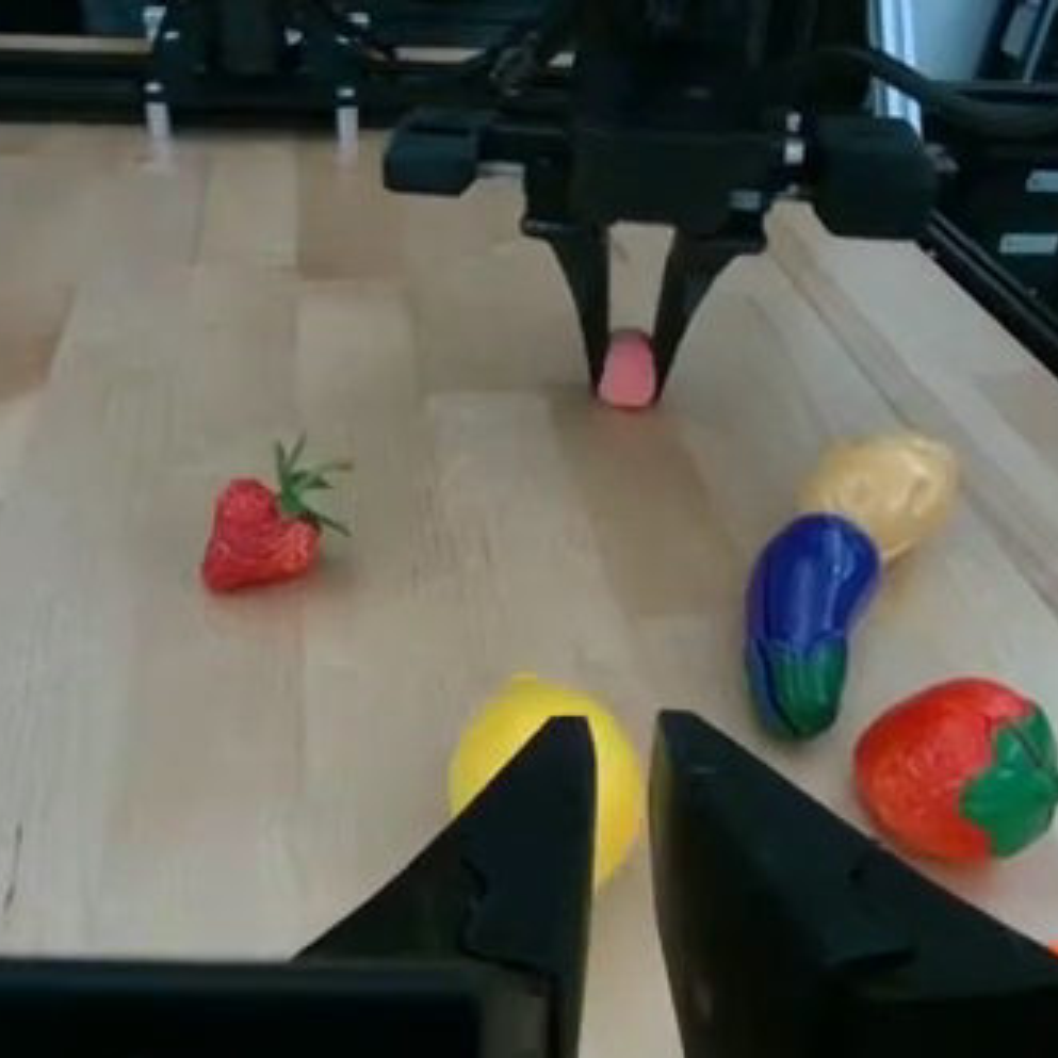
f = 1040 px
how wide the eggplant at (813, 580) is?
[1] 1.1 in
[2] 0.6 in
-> [1] 1.1 in
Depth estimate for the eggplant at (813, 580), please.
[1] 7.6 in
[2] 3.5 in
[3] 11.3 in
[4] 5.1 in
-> [3] 11.3 in
